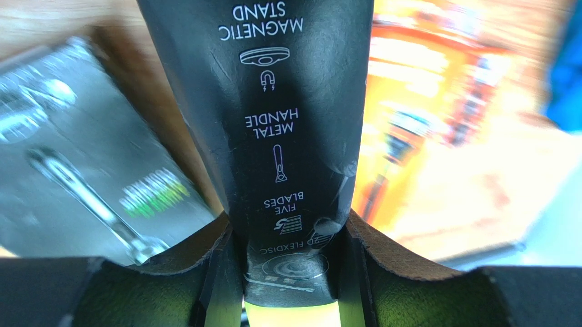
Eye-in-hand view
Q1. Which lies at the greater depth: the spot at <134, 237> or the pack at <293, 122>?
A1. The spot at <134, 237>.

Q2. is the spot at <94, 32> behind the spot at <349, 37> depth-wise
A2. Yes.

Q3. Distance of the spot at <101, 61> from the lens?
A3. 13.3 cm.

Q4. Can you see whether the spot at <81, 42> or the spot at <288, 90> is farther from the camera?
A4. The spot at <81, 42>.

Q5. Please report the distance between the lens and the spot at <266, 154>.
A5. 7.6 cm.

